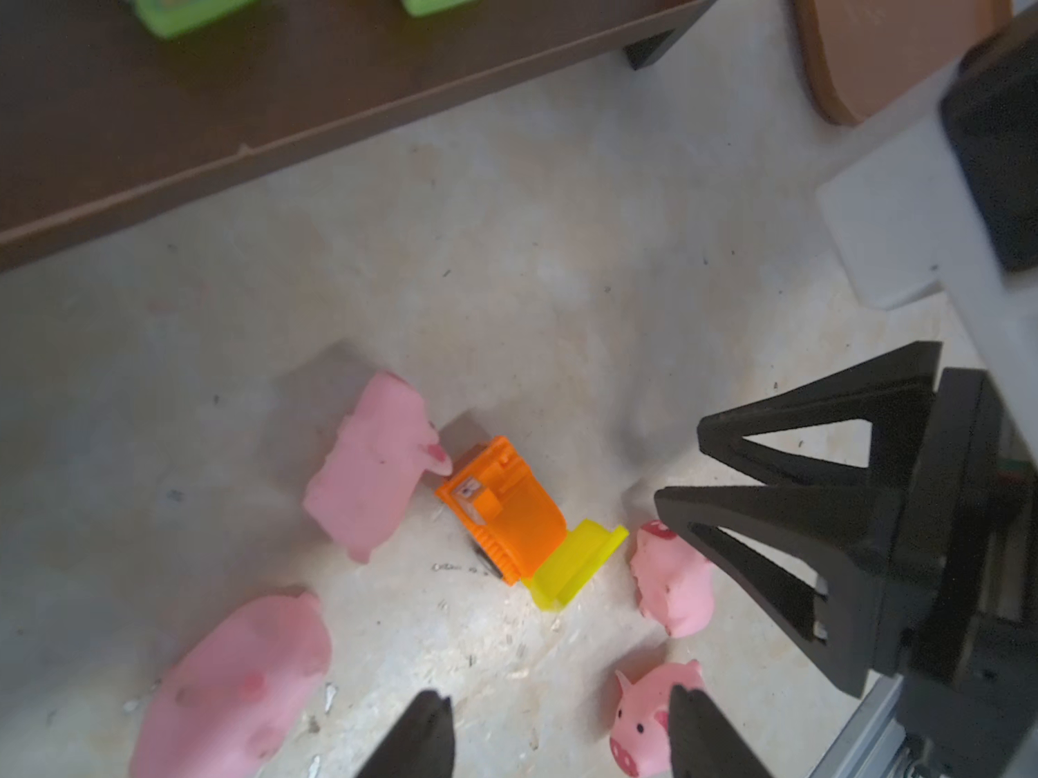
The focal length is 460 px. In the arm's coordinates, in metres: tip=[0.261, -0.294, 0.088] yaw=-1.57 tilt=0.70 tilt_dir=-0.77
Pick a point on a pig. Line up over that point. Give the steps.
Pig: pixel (640, 732)
Where the gripper would land: (433, 591)
Error right in the image ≈ 0.073 m
Error up in the image ≈ -0.055 m
Image right, in the arm's axes = (cos(yaw), sin(yaw)) = (cos(-1.57), sin(-1.57)) = (0.001, -1.000)
Image up, in the arm's axes = (-sin(yaw), cos(yaw)) = (1.000, 0.001)
Move = error right × image right + error up × image up = 0.073 × (0.001, -1.000) + (-0.055) × (1.000, 0.001) = (-0.055, -0.073) m
Target = tip + move = (0.261, -0.294) + (-0.055, -0.073) = (0.206, -0.367) m
Distance to move = √((-0.055)² + (-0.073)²) = 0.091 m
Lined up before the move (within 0.02 m)? 0.091 ≥ 0.02, so no
